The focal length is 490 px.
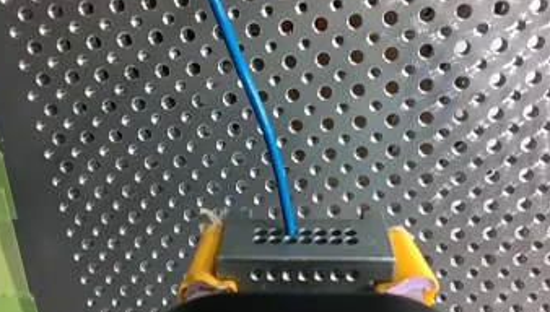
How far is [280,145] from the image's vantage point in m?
0.317

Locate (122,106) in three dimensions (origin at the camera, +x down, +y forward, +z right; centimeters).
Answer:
(-3.2, 32.2, -9.7)

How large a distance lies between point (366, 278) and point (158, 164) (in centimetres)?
23.6

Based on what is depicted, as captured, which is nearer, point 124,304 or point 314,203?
point 314,203

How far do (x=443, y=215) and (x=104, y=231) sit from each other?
0.772ft

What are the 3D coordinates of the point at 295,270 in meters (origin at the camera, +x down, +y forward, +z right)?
(0.029, 0.121, 0.005)

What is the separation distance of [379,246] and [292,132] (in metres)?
0.191

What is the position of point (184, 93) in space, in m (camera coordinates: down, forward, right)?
(-0.039, 0.312, -0.057)

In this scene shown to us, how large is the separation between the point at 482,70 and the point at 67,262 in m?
0.316

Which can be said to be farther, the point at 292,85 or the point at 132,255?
the point at 132,255

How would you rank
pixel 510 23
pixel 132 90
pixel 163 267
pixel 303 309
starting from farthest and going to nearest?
pixel 163 267, pixel 132 90, pixel 510 23, pixel 303 309

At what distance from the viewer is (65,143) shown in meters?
0.337

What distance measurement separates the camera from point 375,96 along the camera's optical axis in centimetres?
29.5

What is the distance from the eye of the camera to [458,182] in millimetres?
306

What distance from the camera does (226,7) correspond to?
0.953 feet

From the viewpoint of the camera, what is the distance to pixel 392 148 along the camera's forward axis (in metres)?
0.310

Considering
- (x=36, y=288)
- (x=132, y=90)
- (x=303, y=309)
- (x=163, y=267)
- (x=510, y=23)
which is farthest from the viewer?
(x=36, y=288)

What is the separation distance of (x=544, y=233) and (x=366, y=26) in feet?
0.573

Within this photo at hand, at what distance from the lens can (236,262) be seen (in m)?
0.121

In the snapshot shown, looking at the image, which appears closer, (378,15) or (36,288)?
(378,15)

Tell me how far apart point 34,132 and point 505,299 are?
1.109ft

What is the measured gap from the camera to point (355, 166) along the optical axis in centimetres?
31.1

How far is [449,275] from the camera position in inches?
12.87
